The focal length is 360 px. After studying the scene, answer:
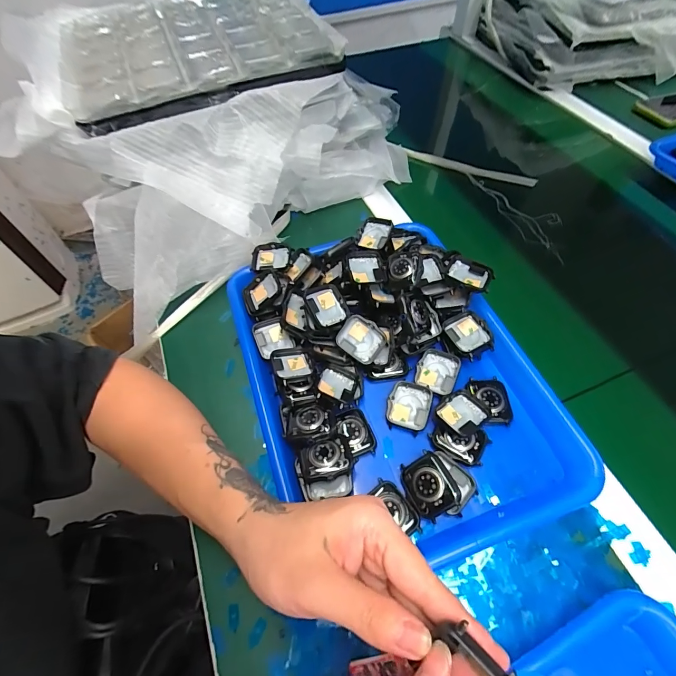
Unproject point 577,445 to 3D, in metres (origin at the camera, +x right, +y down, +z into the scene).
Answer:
(0.196, 0.088, 0.293)

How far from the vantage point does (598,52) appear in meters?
0.605

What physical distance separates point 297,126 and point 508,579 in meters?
0.475

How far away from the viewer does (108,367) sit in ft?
1.006

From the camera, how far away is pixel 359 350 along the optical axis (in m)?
0.349

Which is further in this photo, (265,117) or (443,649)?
(265,117)

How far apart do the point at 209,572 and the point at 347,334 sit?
225 mm

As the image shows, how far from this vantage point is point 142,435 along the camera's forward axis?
27.3 centimetres

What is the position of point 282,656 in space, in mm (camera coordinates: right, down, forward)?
(-39, 223, 252)

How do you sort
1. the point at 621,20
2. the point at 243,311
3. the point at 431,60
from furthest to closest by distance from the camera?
1. the point at 431,60
2. the point at 621,20
3. the point at 243,311

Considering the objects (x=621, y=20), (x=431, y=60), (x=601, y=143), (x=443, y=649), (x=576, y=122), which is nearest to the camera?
(x=443, y=649)

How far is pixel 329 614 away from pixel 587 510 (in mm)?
237

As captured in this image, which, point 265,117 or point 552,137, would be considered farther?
point 552,137

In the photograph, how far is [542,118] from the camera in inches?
25.97

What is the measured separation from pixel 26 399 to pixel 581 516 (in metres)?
0.425

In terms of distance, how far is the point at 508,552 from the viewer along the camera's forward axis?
0.272 m

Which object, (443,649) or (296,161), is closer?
(443,649)

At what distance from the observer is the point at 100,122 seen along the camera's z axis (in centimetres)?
35.8

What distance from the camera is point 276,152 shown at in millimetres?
380

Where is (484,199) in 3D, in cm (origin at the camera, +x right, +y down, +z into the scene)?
(23.3, -22.0, 57.0)

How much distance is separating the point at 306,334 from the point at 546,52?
2.259 ft

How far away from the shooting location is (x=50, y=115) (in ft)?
1.153

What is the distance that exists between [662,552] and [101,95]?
0.654 metres
